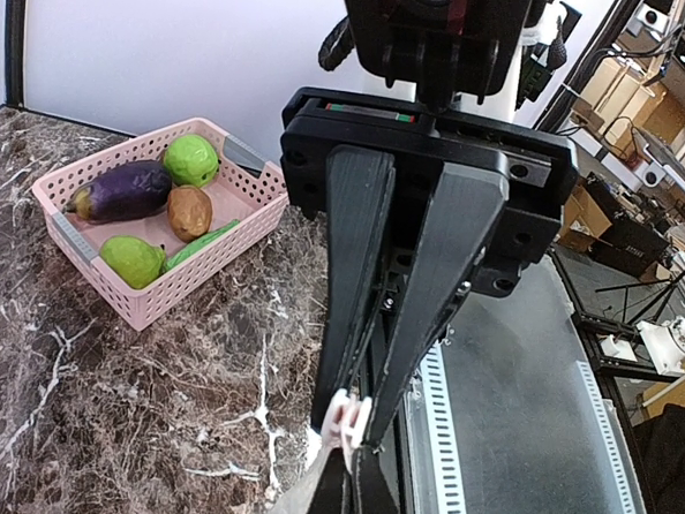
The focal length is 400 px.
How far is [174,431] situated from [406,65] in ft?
1.21

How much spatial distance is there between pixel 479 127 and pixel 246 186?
1.632ft

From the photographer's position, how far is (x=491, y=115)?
0.14 meters

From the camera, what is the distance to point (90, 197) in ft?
1.32

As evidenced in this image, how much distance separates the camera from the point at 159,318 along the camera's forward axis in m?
0.41

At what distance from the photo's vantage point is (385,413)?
9.5cm

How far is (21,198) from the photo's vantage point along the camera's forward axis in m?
0.42

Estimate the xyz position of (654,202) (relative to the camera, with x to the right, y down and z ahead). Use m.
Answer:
(3.098, -0.535, 3.056)

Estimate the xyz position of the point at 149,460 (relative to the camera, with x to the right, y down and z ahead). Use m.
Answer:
(-0.177, 0.186, 0.300)

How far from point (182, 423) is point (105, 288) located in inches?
6.43

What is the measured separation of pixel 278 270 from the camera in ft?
1.73

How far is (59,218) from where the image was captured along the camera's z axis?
1.100ft

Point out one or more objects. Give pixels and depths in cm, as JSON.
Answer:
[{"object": "pink basket", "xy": [158, 303], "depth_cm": 38.0}]

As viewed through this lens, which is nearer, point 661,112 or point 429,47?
point 429,47

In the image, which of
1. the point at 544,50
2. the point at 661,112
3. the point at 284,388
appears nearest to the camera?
the point at 544,50

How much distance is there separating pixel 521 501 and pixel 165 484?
1.365ft

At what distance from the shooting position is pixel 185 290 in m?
0.42

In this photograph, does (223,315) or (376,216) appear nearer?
(376,216)
